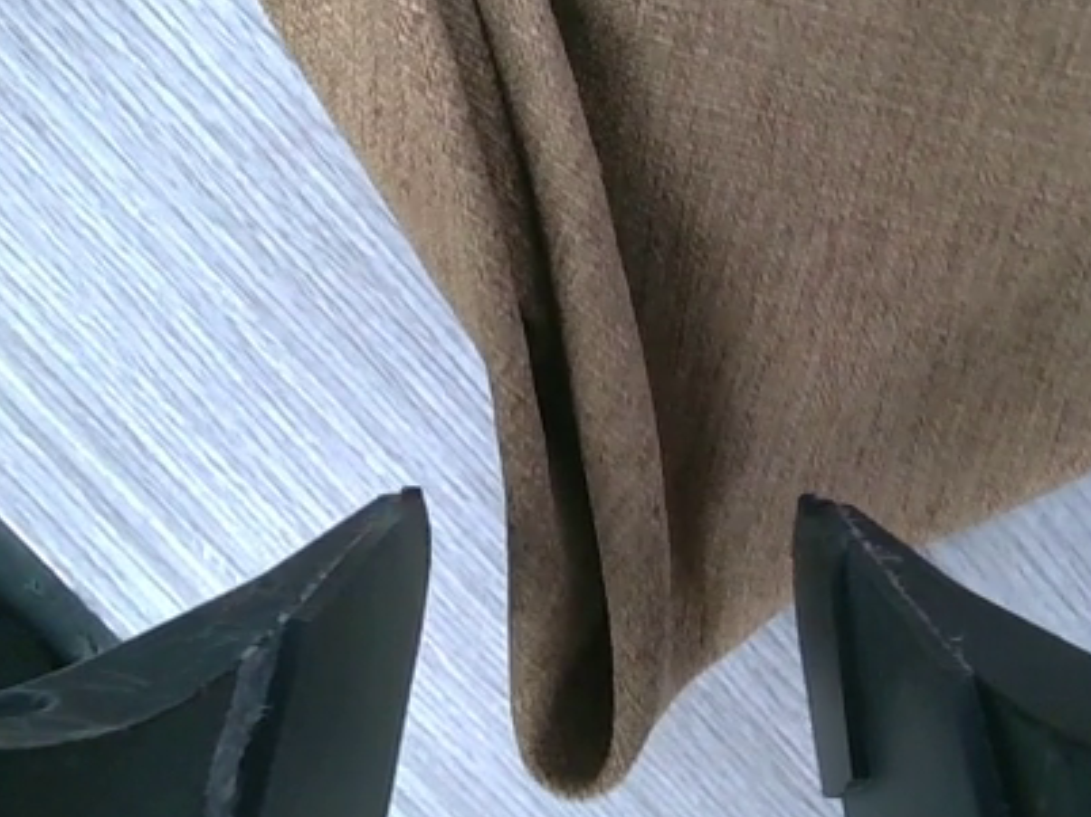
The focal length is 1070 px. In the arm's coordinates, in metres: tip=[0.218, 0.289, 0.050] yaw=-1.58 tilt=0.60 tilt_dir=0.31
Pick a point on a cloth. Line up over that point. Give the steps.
Cloth: at (888, 131)
Where the gripper would land: (611, 528)
Error right in the picture: about 0.035 m
Error up in the picture: about 0.053 m
Picture right, in the arm's axes = (cos(yaw), sin(yaw)) = (cos(-1.58), sin(-1.58)) = (-0.009, -1.000)
Picture up, in the arm's axes = (-sin(yaw), cos(yaw)) = (1.000, -0.009)
Move = error right * picture right + error up * picture up = 0.035 * (-0.009, -1.000) + 0.053 * (1.000, -0.009) = (0.053, -0.035) m
New position = tip + move = (0.218, 0.289) + (0.053, -0.035) = (0.271, 0.254) m
Length of the move = sqrt(0.053^2 + (-0.035)^2) = 0.064 m
Already lined up (within 0.02 m)? 0.064 >= 0.02, so no
